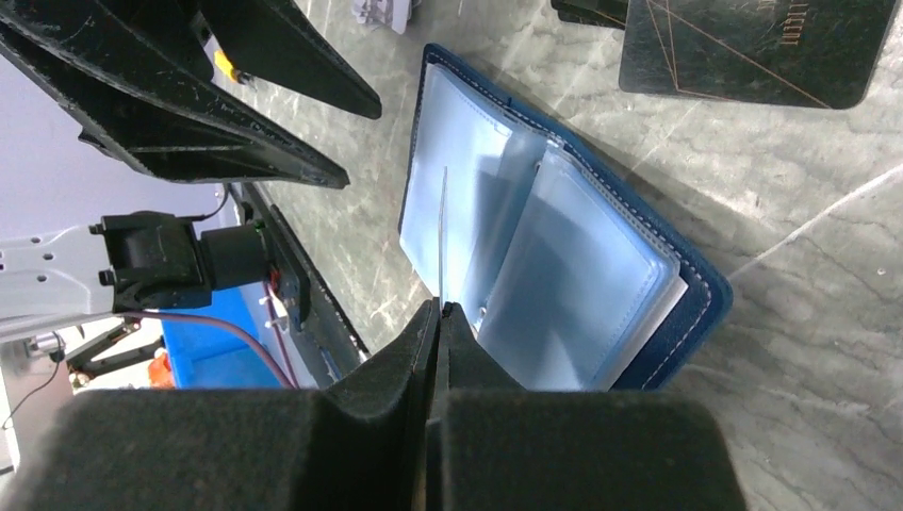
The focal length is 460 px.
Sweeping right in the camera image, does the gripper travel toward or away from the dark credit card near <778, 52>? toward
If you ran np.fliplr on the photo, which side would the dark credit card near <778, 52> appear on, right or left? left
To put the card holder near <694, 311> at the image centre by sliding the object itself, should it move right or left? left
